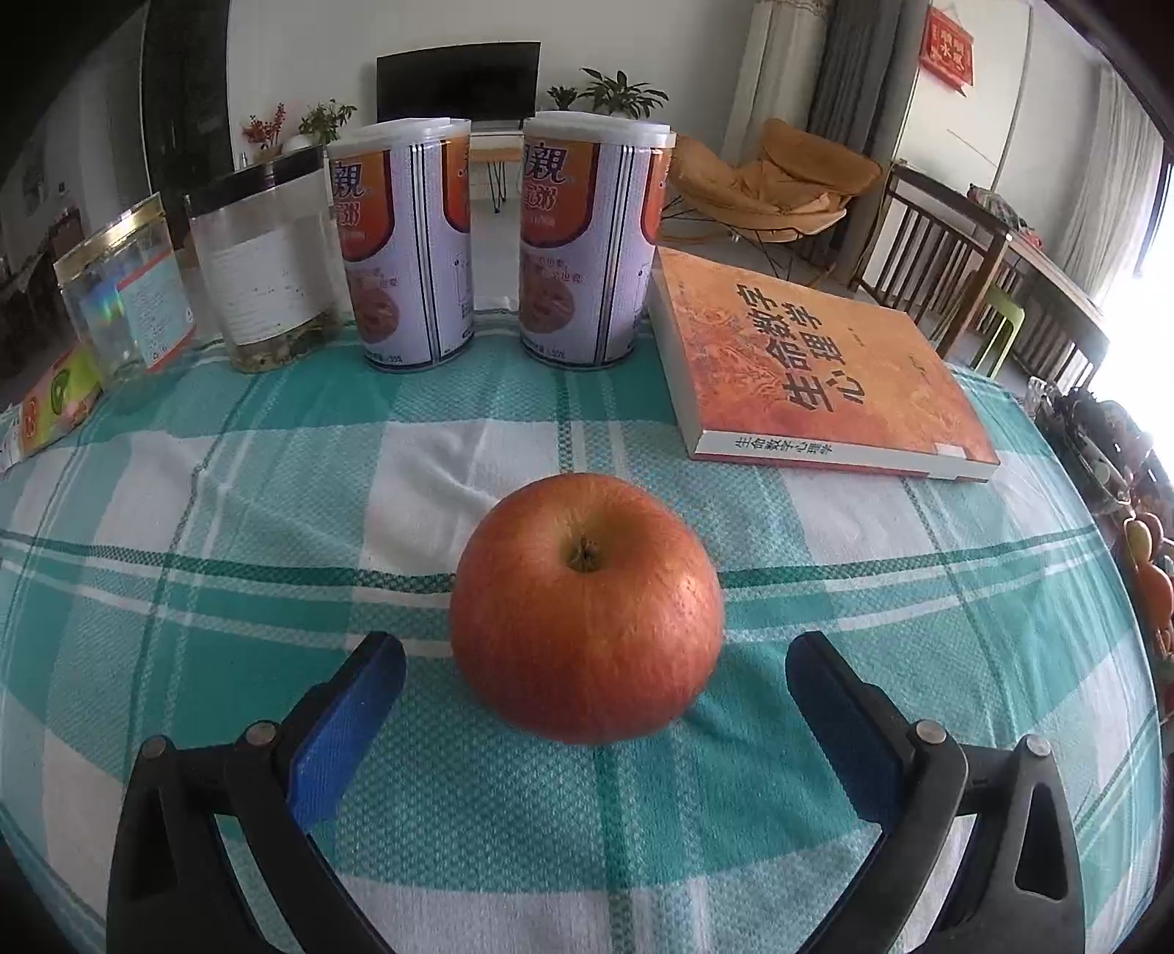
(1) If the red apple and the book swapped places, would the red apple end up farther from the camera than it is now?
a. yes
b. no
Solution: a
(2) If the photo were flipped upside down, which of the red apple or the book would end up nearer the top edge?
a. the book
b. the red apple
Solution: b
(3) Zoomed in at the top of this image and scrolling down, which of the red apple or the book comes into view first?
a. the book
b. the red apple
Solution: a
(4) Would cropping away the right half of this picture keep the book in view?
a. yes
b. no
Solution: b
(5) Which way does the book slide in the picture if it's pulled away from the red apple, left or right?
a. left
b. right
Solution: b
